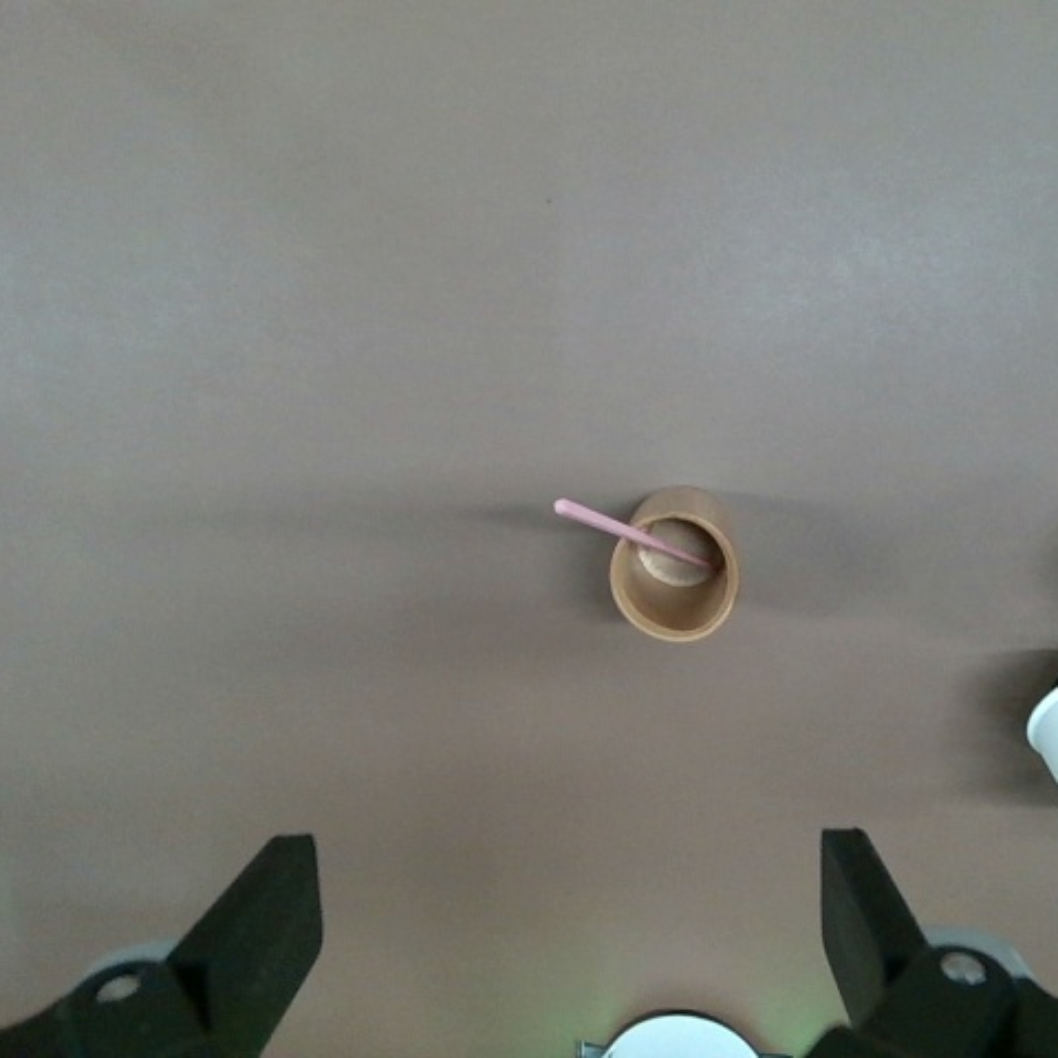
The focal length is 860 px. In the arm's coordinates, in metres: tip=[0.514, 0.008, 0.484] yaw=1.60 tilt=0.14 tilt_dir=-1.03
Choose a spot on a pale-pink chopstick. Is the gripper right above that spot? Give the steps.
Pale-pink chopstick: at (633, 534)
Spot straight below the gripper: (681, 512)
Offset right in the image ≈ -0.027 m
Offset up in the image ≈ -0.007 m
Image right, in the arm's axes = (cos(yaw), sin(yaw)) = (cos(1.60), sin(1.60)) = (-0.029, 1.000)
Image up, in the arm's axes = (-sin(yaw), cos(yaw)) = (-1.000, -0.029)
Move = offset right × image right + offset up × image up = -0.027 × (-0.029, 1.000) + (-0.007) × (-1.000, -0.029) = (0.008, -0.027) m
Target = tip + move = (0.514, 0.008) + (0.008, -0.027) = (0.522, -0.019) m
Length of the move = √(0.008² + (-0.027)²) = 0.028 m
Lined up (within 0.02 m)? 0.028 ≥ 0.02, so no
